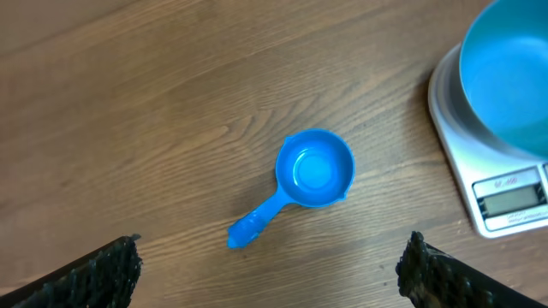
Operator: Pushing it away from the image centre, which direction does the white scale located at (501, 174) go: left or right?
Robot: right
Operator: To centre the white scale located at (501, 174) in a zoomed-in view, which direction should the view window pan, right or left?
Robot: right
